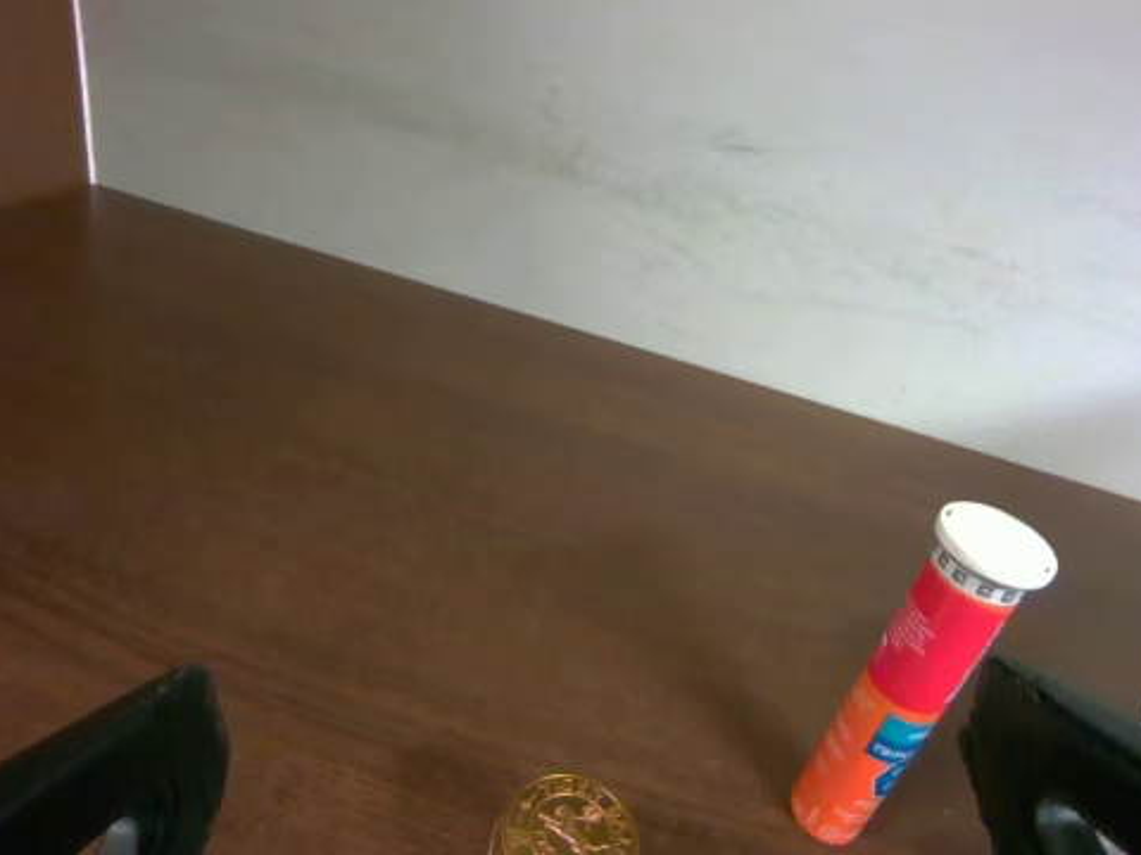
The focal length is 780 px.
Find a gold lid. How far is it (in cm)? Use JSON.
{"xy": [566, 818], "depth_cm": 26.1}
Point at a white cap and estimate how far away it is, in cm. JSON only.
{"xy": [994, 545], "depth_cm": 21.4}
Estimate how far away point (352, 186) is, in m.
0.622
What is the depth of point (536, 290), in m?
0.630
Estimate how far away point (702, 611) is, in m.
0.375
